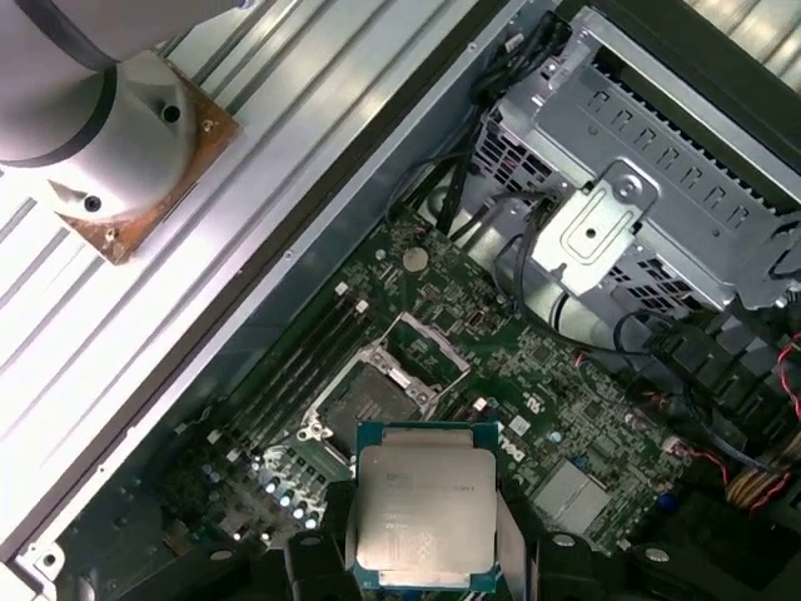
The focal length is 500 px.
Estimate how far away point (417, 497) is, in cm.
15.2
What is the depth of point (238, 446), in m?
0.38
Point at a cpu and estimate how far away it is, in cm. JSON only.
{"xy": [423, 506], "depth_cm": 15.2}
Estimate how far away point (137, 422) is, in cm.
23.9
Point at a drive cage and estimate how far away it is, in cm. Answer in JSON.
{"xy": [626, 237], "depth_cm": 30.9}
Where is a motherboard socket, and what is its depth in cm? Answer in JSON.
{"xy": [374, 398], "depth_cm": 38.4}
